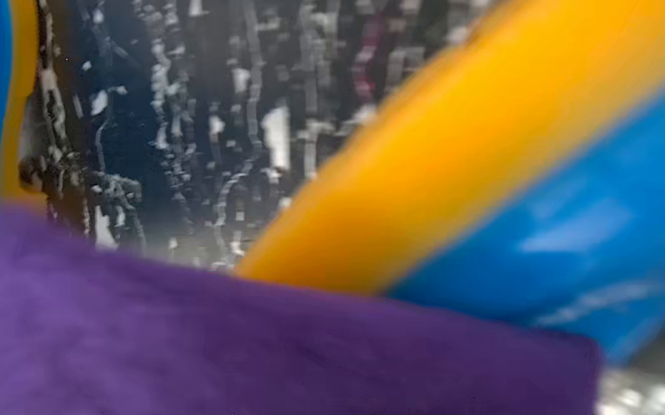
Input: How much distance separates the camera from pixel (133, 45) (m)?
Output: Estimated at 0.19 m.
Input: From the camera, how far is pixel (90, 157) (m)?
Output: I'd estimate 0.23 m.
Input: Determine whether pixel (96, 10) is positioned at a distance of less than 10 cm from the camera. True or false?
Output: False.
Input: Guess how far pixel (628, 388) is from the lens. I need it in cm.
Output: I'd say 10 cm.
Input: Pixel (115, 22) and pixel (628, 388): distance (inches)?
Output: Best guess: 9 in.
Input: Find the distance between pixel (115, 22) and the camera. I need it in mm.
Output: Approximately 194 mm.
